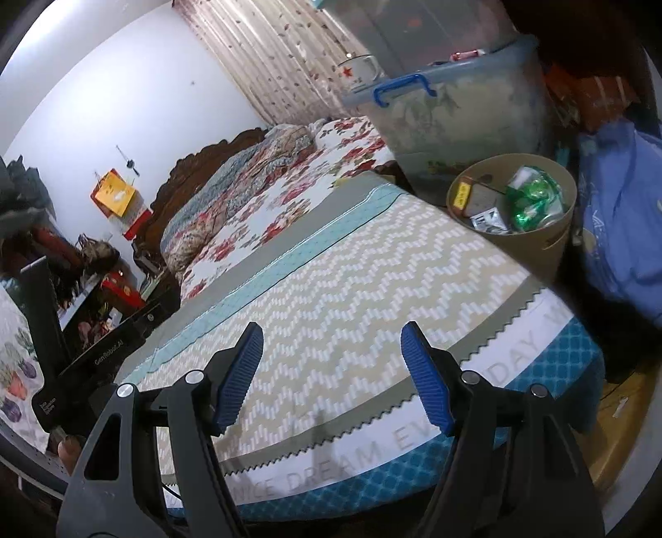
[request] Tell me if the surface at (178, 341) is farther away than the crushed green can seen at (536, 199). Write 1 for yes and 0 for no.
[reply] 1
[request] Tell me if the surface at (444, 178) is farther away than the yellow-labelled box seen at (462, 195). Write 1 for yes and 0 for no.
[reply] 1
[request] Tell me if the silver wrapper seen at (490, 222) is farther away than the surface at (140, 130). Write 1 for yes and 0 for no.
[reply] 0
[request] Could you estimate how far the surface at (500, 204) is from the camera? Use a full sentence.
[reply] The z-distance from the camera to the surface at (500, 204) is 30.9 cm.
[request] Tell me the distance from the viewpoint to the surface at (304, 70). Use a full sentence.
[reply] The distance between the lens and the surface at (304, 70) is 135.2 cm.
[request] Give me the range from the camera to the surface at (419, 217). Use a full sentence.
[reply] The surface at (419, 217) lies at roughly 35.2 cm from the camera.
